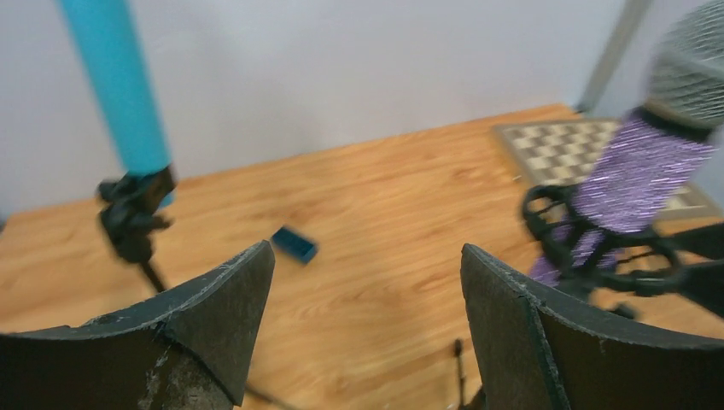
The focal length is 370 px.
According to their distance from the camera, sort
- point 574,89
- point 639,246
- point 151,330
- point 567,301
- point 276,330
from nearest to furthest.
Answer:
point 151,330
point 567,301
point 639,246
point 276,330
point 574,89

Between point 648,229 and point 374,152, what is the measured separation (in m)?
0.540

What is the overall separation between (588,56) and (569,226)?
0.774 metres

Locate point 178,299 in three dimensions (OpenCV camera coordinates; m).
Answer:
(-0.045, 0.022, 0.088)

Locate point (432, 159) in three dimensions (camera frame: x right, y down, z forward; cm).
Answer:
(12.2, -9.4, 70.6)

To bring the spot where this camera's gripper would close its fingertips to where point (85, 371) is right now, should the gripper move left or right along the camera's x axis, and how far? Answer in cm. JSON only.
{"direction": "left", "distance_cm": 3.8}

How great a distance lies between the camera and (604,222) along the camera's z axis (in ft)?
0.688

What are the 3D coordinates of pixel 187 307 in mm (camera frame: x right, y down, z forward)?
(-40, 22, 81)

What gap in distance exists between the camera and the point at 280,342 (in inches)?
17.66

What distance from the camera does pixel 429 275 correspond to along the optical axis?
523 mm

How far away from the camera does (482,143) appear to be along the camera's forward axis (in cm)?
75.0

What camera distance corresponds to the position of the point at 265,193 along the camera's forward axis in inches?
24.82

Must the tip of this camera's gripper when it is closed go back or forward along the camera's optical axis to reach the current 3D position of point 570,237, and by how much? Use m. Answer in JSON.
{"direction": "forward", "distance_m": 0.072}

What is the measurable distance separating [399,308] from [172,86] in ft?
1.504

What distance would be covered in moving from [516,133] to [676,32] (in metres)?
0.592

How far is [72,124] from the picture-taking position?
20.80 inches

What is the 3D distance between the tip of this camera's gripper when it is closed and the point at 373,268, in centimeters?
38.5

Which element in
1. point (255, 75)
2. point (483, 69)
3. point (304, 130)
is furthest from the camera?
point (483, 69)

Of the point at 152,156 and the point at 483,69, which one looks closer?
the point at 152,156

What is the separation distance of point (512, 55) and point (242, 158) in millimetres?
561

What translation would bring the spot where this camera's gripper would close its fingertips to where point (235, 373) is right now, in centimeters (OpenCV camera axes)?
(-3.8, 3.1, -4.1)

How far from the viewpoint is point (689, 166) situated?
0.595ft

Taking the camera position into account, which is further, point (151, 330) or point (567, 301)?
point (567, 301)

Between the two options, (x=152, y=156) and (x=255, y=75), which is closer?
(x=152, y=156)

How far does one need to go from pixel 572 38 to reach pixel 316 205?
2.070ft

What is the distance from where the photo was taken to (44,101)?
495 millimetres

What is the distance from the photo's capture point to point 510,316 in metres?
0.099
